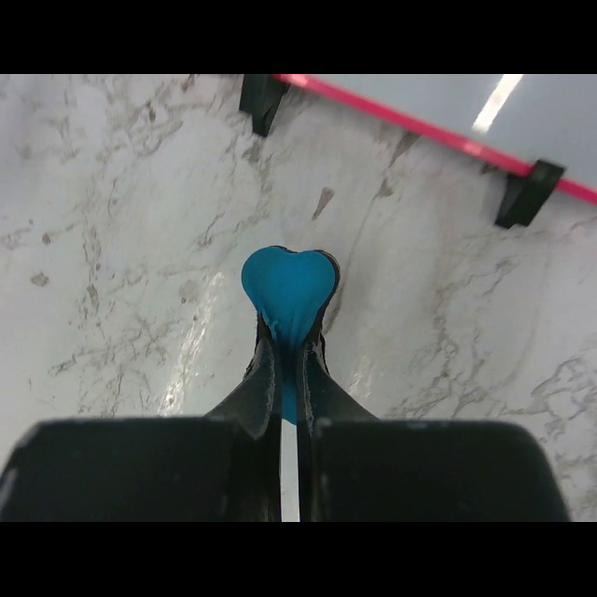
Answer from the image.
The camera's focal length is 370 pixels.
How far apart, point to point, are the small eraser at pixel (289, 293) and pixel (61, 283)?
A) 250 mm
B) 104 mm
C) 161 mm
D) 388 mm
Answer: C
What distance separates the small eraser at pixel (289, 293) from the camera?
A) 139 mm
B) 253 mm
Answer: A
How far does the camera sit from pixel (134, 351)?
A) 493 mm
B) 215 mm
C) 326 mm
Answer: B
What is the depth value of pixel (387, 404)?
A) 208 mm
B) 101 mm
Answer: A
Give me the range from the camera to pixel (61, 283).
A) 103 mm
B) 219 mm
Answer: B
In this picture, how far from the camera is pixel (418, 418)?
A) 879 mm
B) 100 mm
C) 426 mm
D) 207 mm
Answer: D
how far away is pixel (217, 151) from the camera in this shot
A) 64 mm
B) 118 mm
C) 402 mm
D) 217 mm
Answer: D
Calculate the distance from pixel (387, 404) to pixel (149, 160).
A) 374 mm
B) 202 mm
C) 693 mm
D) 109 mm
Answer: B
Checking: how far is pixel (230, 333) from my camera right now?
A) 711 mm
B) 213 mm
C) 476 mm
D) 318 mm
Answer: B
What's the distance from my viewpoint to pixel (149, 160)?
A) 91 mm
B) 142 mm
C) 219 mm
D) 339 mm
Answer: C
